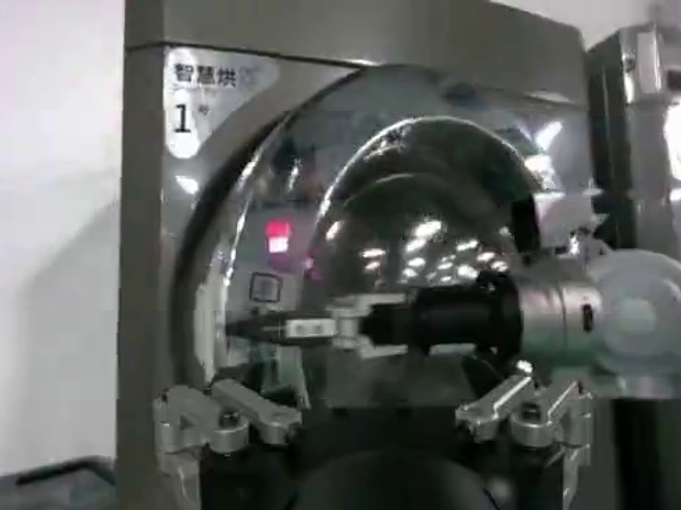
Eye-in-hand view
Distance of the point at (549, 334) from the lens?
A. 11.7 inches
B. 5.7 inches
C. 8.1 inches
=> A
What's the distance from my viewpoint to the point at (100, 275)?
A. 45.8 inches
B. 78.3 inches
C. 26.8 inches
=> A
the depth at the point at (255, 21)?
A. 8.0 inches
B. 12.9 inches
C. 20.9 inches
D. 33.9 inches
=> C
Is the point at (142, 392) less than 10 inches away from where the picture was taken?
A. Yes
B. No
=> B
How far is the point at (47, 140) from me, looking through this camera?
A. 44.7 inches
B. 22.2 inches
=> A
